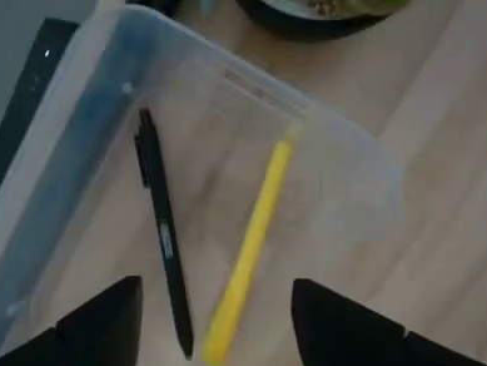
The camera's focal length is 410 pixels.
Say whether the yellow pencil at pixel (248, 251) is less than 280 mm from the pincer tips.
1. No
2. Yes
2
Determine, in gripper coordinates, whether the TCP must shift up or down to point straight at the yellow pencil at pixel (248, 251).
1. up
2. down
2
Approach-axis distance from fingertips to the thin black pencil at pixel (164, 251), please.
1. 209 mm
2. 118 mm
2
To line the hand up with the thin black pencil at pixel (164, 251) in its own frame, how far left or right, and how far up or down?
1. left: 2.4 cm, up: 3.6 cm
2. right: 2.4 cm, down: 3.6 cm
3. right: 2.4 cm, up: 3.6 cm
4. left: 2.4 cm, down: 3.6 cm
4
